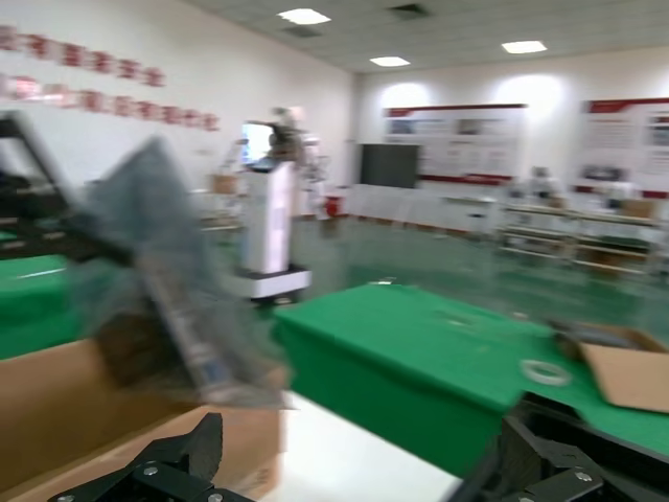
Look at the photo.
[INFO] depth reading for point <70, 134> (meters): 4.86
[INFO] nearest pick (point <577, 425>, point <132, 143>): point <577, 425>
[INFO] viewer distance to point <195, 152> (meters): 6.00
[INFO] point <593, 198> camera distance (meters): 6.05
[INFO] closest to lens, point <46, 190> or point <621, 82>: point <46, 190>
